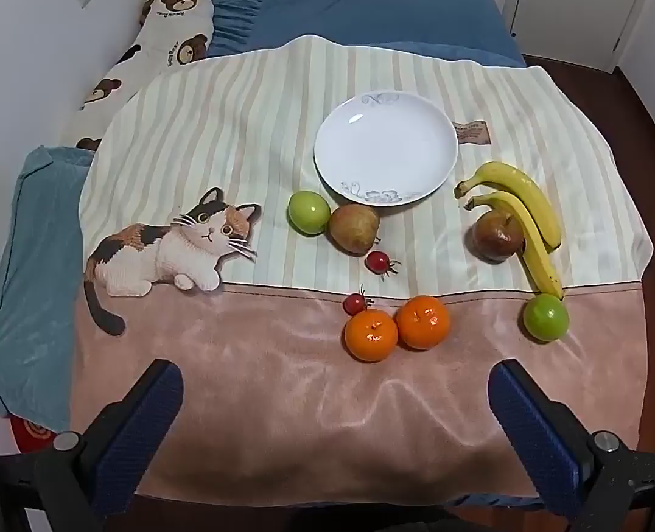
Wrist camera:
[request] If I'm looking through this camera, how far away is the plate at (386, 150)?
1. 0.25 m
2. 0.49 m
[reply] 2.
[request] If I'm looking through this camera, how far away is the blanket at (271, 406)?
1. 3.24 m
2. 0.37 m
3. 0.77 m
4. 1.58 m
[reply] 2.
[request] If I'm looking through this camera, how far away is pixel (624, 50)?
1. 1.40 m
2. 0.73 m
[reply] 1.
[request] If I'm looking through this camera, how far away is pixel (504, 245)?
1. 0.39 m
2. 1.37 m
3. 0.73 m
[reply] 1.
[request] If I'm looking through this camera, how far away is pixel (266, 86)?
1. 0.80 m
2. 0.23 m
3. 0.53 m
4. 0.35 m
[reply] 3.
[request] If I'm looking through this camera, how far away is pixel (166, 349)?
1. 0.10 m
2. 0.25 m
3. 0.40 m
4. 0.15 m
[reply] 3.
